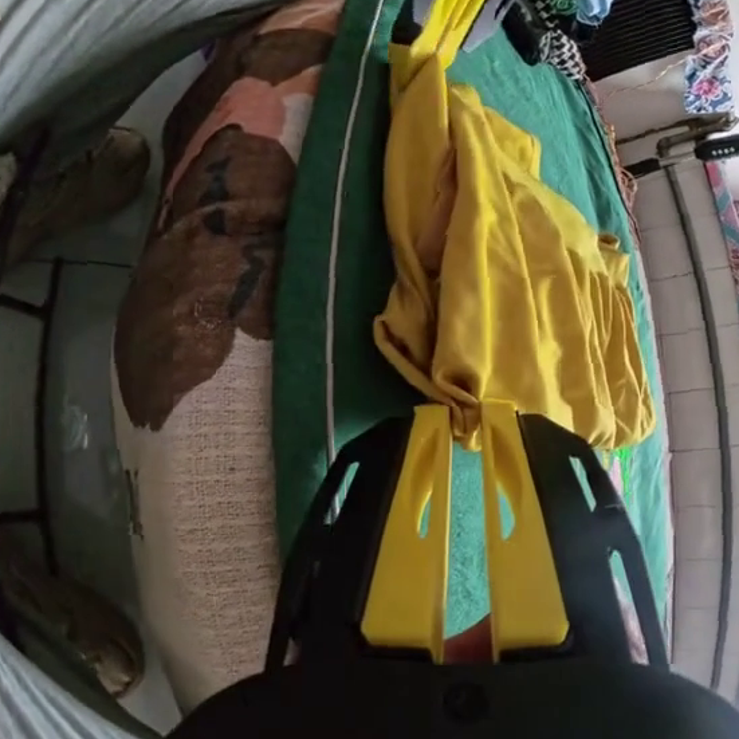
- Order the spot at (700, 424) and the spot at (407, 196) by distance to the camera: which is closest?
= spot at (407, 196)
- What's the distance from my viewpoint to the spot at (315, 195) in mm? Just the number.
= 200
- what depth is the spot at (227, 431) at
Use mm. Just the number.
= 174
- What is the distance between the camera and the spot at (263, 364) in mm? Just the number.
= 184
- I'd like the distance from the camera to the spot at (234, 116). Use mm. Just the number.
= 212
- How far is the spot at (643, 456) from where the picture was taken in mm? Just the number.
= 570
